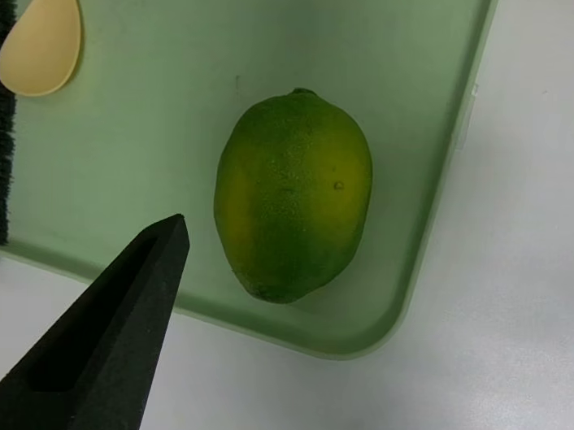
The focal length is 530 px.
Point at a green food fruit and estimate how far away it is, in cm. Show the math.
Location: (293, 193)
Edge pixels: (270, 302), (312, 91)
Apparent size = sqrt((312 - 270)^2 + (302 - 91)^2) = 215 px
Physical size ≈ 8.3 cm
Distance = focal length * physical size / apparent size = 530 * 8.3 / 215 = 20.5 cm
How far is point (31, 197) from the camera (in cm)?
27.0
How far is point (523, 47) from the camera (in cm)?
23.7
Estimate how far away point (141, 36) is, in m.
0.26
